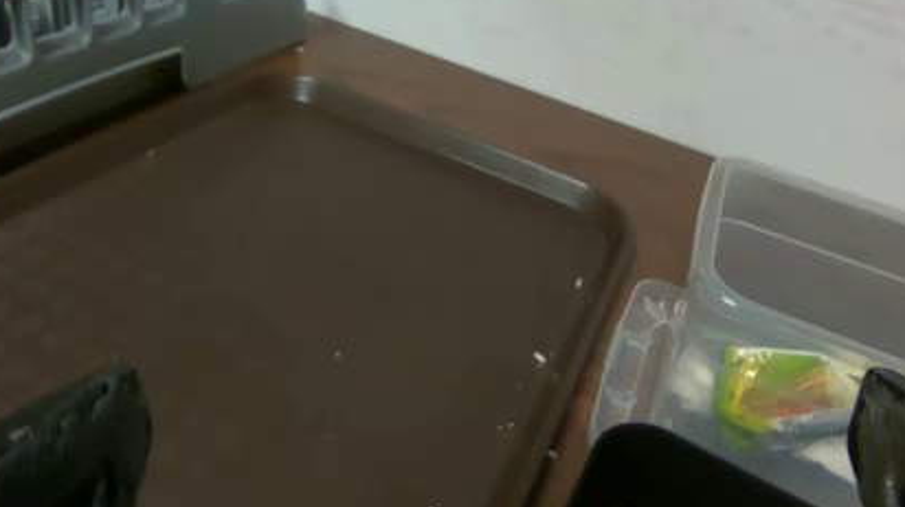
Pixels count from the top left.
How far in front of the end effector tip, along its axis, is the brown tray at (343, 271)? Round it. 0.25 m
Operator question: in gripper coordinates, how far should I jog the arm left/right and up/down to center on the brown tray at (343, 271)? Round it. 0.08 m left, 0.13 m down
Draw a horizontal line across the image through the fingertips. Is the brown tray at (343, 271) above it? yes
